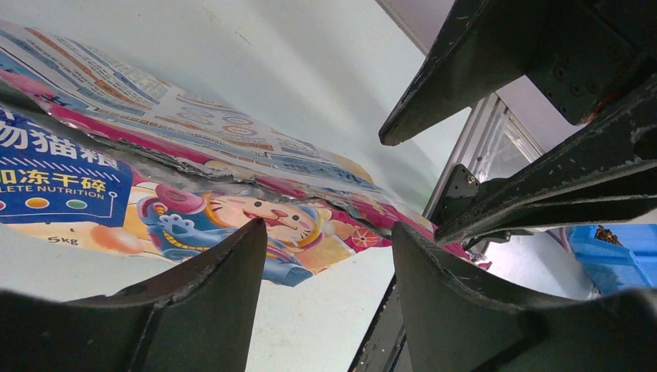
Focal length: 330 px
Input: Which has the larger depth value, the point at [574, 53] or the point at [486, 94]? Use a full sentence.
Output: Of the two, the point at [574, 53] and the point at [486, 94], the farther is the point at [486, 94].
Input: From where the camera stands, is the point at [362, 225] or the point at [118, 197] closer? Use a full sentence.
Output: Of the point at [118, 197] and the point at [362, 225], the one nearer the lens is the point at [362, 225].
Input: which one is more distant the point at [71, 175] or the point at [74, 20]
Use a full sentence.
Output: Of the pair the point at [71, 175] and the point at [74, 20], the one farther out is the point at [74, 20].
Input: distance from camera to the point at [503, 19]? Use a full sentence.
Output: The camera depth at the point at [503, 19] is 12.6 centimeters.
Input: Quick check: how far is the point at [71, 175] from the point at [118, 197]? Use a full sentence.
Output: The vector from the point at [71, 175] to the point at [118, 197] has a length of 2.8 centimeters.
